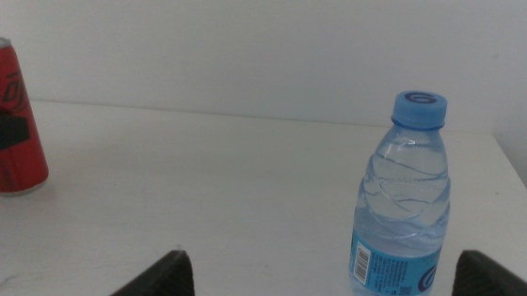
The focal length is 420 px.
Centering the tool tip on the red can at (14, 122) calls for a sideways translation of twenty-seven centimetres to the left.
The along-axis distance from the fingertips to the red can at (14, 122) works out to twenty-nine centimetres.
